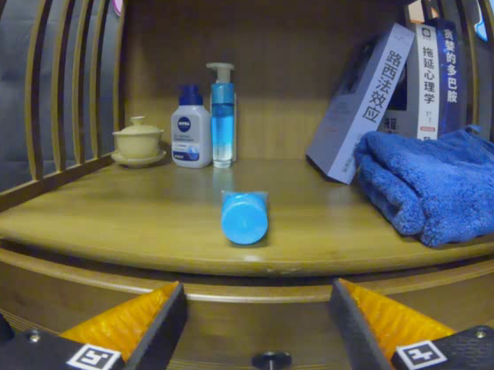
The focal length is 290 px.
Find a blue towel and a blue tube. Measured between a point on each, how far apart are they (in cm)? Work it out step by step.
Blue towel: at (453, 185), depth ~ 17.2 cm
Blue tube: at (244, 216), depth ~ 18.1 cm
Offset in the image plane ~ 14.8 cm
Depth offset = 18.1 - 17.2 = 0.9 cm
Distance = sqrt(offset in the image plane**2 + depth offset**2) = sqrt(14.8**2 + 0.9**2) = 14.8 cm
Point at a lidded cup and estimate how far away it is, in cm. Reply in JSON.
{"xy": [139, 141], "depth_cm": 40.6}
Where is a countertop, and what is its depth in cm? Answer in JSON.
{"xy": [150, 221], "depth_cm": 22.0}
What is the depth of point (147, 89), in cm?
48.5
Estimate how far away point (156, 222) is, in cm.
21.8
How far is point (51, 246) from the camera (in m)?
0.166
